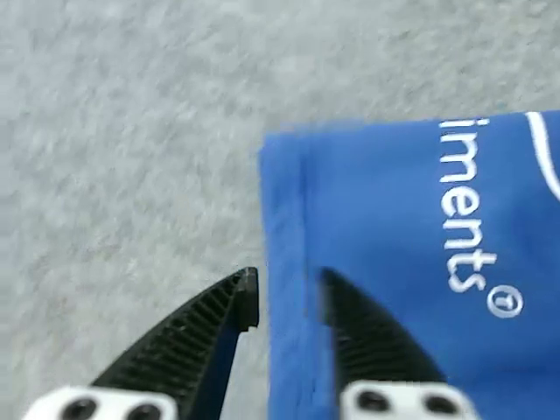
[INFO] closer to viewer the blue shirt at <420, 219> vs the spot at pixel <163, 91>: The blue shirt at <420, 219>.
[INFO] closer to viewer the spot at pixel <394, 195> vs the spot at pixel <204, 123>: The spot at pixel <394, 195>.
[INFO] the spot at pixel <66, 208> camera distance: 0.210 m.
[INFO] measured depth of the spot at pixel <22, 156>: 0.218 m.
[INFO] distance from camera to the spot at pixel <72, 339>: 0.202 m.
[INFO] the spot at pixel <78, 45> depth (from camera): 0.219 m.
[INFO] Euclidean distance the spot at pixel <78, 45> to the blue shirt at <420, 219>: 0.199 m.
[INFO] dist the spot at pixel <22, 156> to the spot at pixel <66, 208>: 0.041 m.
